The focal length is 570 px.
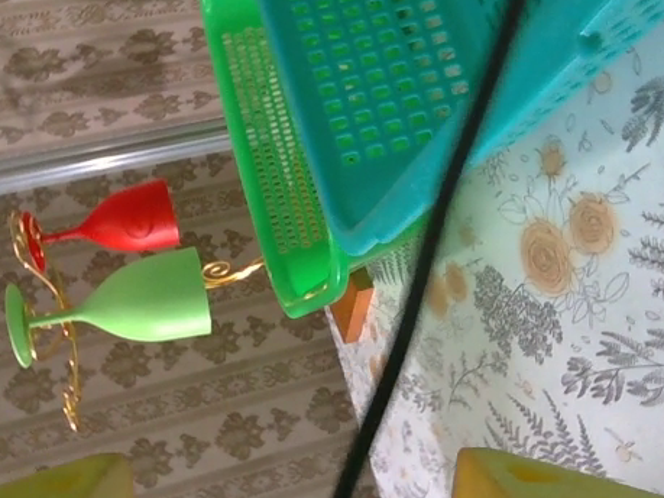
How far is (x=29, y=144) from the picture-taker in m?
0.795

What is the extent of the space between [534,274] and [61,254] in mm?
717

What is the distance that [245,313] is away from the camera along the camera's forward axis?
2.801ft

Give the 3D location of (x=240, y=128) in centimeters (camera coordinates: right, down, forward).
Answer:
(-9.6, -12.6, 58.6)

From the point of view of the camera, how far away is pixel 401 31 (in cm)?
32.0

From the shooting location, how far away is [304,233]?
573mm

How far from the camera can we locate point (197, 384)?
0.810 metres

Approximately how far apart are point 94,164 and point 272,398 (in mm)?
446

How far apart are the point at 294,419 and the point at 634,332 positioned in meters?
0.631

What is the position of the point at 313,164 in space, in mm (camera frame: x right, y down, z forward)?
(-11, -45, 306)

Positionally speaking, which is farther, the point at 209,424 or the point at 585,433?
the point at 209,424

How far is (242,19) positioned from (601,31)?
1.794ft

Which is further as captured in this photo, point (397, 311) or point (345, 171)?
point (397, 311)

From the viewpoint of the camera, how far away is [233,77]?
0.595m

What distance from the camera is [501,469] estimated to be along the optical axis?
0.268ft

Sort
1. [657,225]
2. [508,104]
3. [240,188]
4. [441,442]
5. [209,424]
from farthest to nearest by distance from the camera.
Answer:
[240,188] → [209,424] → [441,442] → [657,225] → [508,104]

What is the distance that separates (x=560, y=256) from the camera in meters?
0.300
